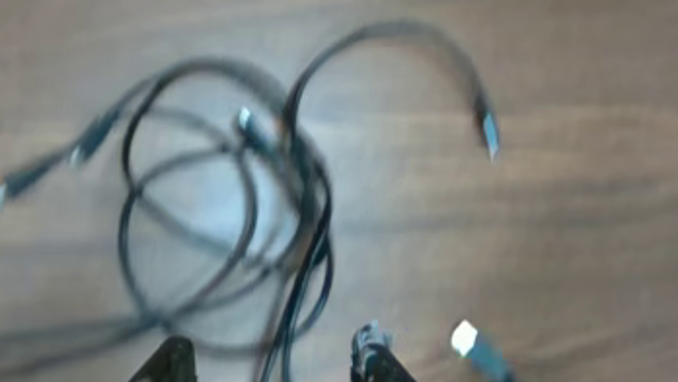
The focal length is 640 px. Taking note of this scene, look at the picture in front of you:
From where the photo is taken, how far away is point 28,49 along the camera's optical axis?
38.3 cm

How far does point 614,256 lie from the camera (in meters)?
0.489

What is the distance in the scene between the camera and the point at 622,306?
1.591ft

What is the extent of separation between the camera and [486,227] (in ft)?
1.511

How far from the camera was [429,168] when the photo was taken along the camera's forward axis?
0.453m

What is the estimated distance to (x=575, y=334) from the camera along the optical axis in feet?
1.546

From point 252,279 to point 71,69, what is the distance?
0.178 meters

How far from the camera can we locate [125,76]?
1.307ft

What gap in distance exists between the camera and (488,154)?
468 millimetres

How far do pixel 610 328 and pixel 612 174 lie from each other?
0.372 feet

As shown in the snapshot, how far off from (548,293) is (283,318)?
193mm

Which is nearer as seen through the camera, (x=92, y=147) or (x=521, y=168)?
(x=92, y=147)

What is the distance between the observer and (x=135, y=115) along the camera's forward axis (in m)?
0.398

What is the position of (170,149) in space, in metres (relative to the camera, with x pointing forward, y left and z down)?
(0.402, 0.110, -0.027)

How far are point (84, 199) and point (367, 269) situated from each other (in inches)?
7.42

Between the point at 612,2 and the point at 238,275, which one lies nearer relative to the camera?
the point at 238,275

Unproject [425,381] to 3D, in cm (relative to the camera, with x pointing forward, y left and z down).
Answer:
(43.5, -5.6, 12.5)

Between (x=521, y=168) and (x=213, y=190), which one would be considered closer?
(x=213, y=190)

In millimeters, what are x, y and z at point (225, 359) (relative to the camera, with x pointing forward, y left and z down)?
(398, 72, 105)

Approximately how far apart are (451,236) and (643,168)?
0.172m

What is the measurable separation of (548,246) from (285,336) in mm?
202

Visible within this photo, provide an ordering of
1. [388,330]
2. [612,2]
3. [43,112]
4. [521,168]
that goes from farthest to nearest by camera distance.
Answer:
[612,2] → [521,168] → [388,330] → [43,112]

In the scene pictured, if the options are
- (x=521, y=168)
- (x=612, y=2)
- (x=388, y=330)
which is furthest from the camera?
(x=612, y=2)
